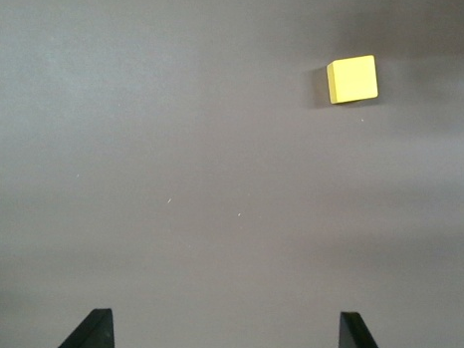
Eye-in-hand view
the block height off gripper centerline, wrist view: 5.7 in up
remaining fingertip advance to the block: 12.3 in
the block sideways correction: 5.1 in to the right
